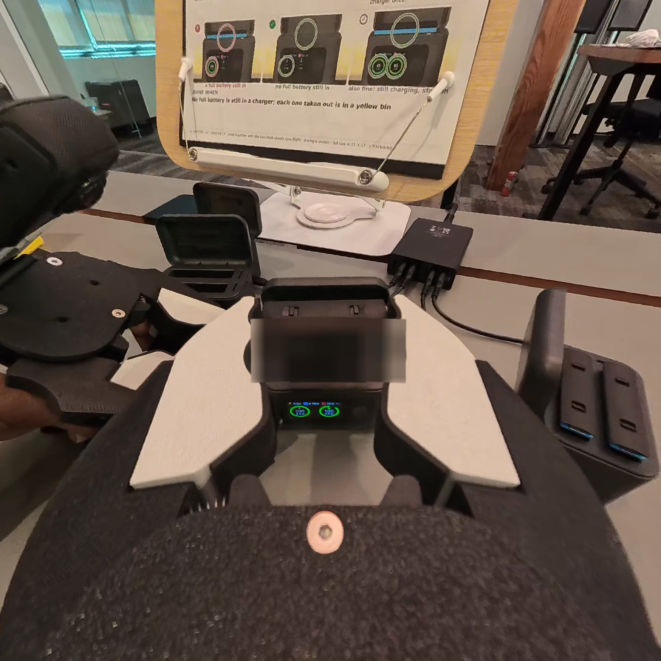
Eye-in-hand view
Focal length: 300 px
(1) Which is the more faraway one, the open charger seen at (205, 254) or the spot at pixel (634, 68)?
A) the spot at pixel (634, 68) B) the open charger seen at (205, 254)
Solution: A
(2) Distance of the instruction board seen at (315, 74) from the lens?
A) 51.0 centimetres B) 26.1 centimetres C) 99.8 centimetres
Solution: B
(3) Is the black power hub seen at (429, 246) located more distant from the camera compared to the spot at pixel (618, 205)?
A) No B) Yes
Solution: A
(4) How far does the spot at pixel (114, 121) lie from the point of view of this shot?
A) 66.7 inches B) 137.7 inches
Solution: B
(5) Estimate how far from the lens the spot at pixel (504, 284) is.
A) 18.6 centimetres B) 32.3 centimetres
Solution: B
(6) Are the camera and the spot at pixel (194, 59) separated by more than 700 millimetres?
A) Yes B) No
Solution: B
